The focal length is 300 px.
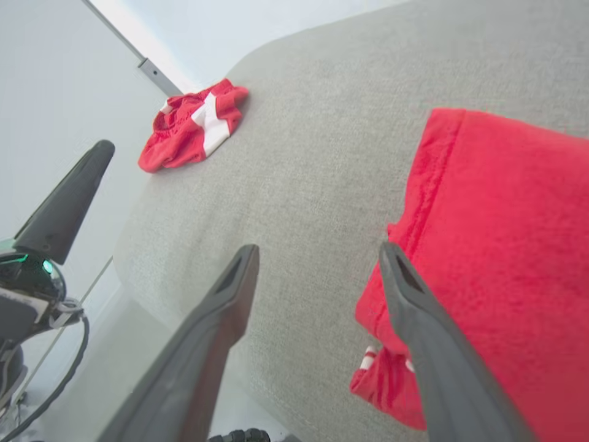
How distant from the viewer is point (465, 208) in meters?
0.145

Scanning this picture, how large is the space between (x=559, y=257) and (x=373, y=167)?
145mm

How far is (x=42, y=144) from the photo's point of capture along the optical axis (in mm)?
937

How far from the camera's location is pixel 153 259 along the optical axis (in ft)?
1.321

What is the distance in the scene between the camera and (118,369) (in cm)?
90.8

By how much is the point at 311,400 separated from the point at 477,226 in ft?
0.490

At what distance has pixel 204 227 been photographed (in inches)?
13.86

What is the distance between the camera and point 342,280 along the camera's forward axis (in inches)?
8.31

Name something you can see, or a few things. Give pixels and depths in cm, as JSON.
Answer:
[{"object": "garment", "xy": [550, 245], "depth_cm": 11.7}, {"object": "shorts", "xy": [194, 123], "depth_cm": 40.4}]

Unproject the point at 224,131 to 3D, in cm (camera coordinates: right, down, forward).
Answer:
(-8.7, -11.3, 40.6)

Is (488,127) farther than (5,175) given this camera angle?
No

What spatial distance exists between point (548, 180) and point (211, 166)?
356 millimetres

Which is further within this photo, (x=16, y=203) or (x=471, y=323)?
(x=16, y=203)

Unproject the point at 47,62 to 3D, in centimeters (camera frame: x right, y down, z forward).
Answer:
(-67.7, -43.4, 91.2)

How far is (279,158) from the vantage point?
318 millimetres

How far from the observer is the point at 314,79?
0.363 meters

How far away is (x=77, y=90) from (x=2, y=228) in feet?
1.468

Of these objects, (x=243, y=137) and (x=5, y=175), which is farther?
(x=5, y=175)
